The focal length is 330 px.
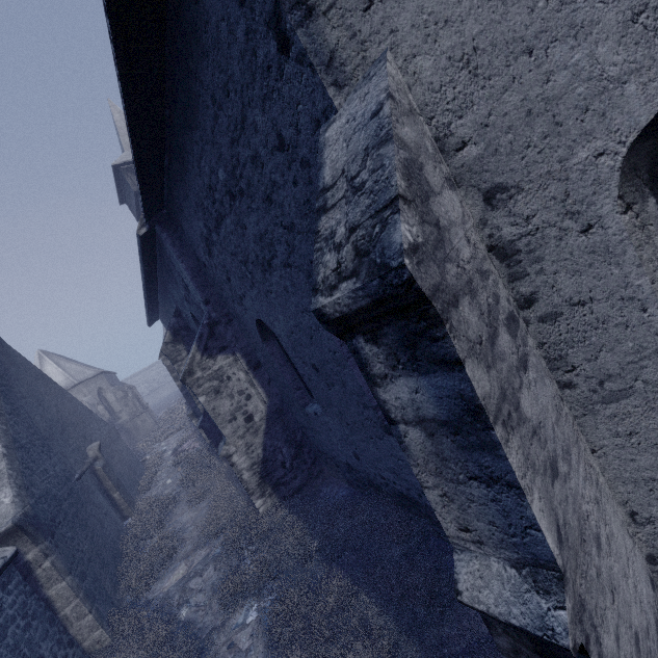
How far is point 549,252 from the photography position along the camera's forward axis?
228 cm

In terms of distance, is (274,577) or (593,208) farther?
(274,577)

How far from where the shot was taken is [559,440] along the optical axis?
2.14m

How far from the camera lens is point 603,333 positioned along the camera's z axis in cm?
233

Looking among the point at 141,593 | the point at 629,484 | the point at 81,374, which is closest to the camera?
the point at 629,484

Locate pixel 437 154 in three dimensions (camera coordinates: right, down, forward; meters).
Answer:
(0.70, -1.14, 2.17)

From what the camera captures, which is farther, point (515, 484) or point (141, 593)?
point (141, 593)

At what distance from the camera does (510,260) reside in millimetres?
2366

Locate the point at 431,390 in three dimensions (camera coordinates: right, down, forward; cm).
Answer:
(54, 32, 173)

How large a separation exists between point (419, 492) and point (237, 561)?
15.6 feet

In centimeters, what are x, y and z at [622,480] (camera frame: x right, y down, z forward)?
(229, 118, 260)

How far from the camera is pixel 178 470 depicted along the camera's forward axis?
15.8 metres

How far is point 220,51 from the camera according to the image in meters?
3.07

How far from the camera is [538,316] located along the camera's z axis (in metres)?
2.42

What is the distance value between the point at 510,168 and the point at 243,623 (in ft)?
23.5

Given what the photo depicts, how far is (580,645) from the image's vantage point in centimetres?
160

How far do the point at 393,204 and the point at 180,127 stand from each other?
4.37m

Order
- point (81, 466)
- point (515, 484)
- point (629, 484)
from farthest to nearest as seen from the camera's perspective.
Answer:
point (81, 466)
point (629, 484)
point (515, 484)

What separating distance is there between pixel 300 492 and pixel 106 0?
852 centimetres

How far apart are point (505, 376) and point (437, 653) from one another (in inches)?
144

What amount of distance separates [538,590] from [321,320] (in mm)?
1791

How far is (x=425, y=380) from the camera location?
5.69 ft

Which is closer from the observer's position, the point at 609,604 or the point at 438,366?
the point at 438,366
